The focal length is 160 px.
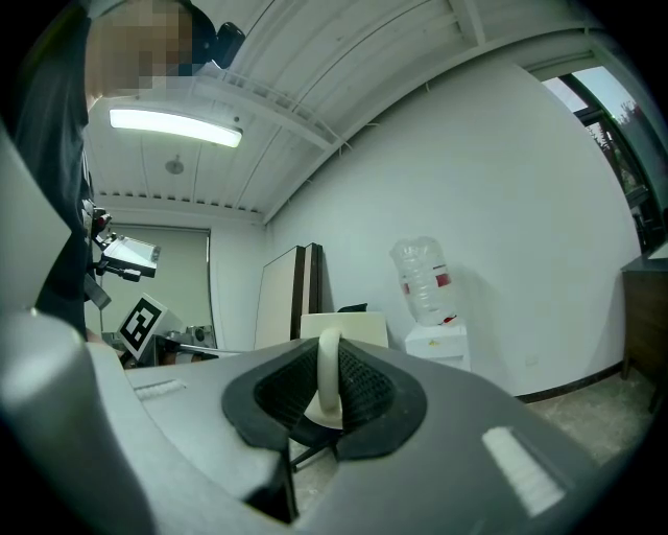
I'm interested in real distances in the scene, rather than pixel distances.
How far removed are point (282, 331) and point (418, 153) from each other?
6.505 ft

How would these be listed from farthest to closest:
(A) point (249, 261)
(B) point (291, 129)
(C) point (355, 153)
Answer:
(A) point (249, 261) > (C) point (355, 153) > (B) point (291, 129)

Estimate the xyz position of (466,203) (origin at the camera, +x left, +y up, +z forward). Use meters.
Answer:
(-0.894, 0.388, 0.837)

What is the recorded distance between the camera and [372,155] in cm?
135.8

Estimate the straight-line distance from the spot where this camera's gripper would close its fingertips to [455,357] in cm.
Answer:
77.0

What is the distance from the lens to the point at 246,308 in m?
2.142

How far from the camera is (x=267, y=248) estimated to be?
269.8 cm

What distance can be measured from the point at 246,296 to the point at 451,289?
97.40 inches

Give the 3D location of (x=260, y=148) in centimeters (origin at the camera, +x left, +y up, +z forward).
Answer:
(83.1, 128.4, 148.9)

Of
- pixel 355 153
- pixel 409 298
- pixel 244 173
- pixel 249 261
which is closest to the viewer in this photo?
pixel 409 298

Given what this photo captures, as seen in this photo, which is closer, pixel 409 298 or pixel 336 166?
pixel 409 298

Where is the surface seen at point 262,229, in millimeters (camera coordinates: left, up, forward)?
(1303, 585, 2744)

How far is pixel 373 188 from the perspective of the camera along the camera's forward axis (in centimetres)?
135.6

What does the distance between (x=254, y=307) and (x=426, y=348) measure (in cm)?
231.4

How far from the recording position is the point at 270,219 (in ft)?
9.173

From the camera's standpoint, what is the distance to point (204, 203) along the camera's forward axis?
2.015 metres

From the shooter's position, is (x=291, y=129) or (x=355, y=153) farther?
(x=355, y=153)

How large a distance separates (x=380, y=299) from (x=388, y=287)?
0.417 ft

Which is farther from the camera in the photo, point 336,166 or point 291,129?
point 336,166

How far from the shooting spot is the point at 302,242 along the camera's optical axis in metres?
2.073

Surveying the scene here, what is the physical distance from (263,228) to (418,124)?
2743mm

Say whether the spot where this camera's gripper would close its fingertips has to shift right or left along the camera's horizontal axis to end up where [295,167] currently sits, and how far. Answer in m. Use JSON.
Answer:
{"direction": "left", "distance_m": 0.488}

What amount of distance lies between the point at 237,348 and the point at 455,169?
3.083 m

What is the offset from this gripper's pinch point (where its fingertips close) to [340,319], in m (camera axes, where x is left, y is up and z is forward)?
(-0.013, 0.007, 0.014)

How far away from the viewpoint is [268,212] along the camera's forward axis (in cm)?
260.0

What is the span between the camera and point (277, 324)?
1.490 m

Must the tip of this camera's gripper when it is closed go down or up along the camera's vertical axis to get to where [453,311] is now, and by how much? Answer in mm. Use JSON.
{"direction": "down", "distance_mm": 189}
